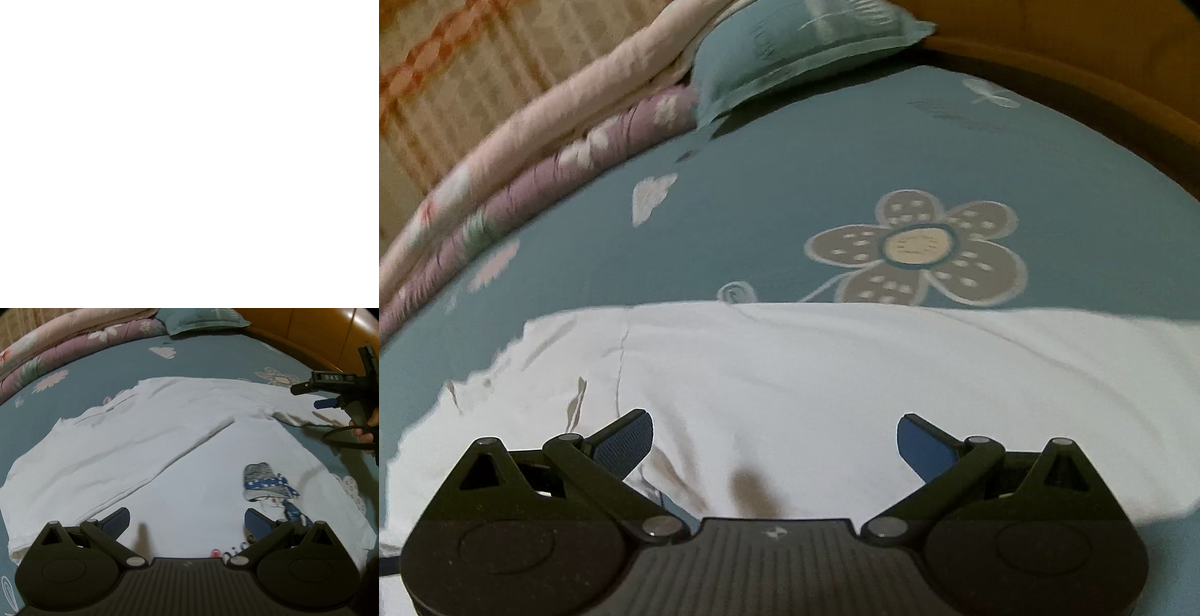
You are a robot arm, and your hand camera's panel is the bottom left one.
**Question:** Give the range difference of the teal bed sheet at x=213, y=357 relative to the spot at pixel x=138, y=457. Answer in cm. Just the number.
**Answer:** 22.2

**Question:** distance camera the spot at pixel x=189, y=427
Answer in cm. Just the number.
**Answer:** 25.9

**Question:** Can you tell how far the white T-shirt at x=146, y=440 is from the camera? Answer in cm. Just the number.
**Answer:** 24.2

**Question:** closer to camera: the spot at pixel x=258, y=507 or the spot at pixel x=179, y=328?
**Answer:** spot at pixel x=258, y=507

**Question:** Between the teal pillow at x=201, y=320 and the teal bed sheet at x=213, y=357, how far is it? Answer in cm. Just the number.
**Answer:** 30.8

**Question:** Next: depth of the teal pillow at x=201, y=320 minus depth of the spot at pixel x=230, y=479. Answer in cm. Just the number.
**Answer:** 33.4

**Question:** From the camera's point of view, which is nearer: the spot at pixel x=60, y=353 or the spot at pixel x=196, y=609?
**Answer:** spot at pixel x=196, y=609

